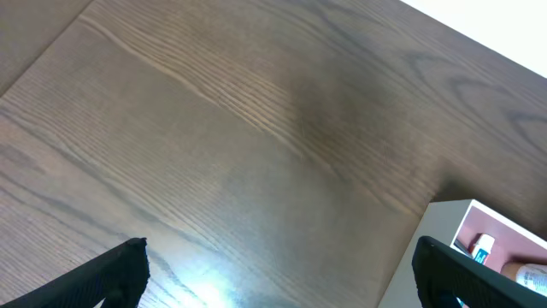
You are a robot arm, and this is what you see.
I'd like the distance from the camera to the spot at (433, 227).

It's about 37.4cm away.

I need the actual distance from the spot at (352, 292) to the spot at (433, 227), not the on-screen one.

About 14.4cm.

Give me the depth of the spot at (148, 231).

It's 39.4cm away.

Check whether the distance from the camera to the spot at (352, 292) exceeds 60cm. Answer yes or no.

No

